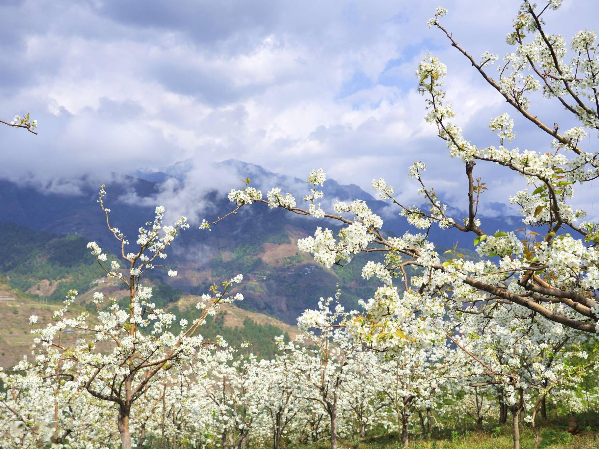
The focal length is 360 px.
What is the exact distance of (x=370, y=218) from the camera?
232 inches

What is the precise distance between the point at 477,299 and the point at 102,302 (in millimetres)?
10299

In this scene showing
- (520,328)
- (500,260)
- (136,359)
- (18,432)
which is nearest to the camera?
(18,432)

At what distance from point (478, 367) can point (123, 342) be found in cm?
1594

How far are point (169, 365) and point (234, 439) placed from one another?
73.1ft

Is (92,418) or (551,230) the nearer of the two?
(551,230)

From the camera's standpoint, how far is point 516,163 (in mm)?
5676

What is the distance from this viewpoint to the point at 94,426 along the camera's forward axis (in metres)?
16.4

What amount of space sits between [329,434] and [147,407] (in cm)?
1918

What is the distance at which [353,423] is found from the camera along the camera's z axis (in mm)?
35673

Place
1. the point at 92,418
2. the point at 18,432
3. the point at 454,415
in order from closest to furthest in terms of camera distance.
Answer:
1. the point at 18,432
2. the point at 92,418
3. the point at 454,415

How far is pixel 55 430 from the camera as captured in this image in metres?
1.57

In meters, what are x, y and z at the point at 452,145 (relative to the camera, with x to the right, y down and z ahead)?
(2.45, -1.26, 5.78)

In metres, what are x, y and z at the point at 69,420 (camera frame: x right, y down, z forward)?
(-10.59, 9.05, 16.56)

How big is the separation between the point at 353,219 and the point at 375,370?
897 inches

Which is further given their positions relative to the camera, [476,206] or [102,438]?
[102,438]

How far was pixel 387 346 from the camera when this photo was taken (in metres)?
4.28

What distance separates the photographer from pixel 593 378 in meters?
23.1

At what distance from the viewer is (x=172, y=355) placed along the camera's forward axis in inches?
375

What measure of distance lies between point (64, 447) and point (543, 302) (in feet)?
73.2

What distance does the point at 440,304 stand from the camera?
15.9 ft

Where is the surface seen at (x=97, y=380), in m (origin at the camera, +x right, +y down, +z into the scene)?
(-7.64, 5.92, 13.60)
